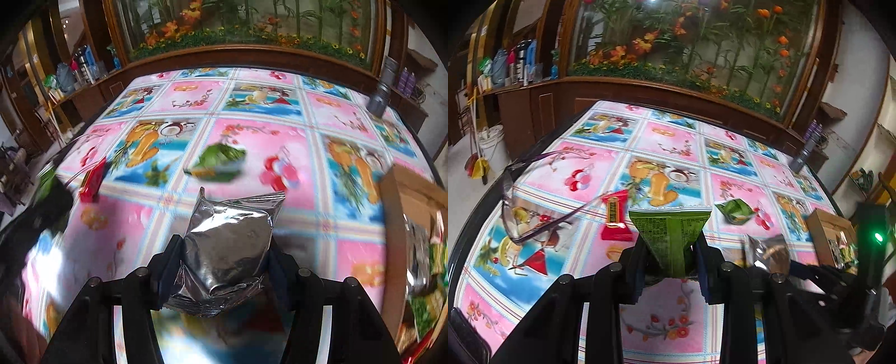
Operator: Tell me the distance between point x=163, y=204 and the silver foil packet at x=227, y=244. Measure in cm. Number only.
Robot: 8.5
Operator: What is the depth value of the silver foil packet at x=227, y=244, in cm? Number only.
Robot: 10.0
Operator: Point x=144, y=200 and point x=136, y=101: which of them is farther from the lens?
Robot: point x=136, y=101
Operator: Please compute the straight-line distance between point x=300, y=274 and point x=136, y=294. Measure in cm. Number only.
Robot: 7.3
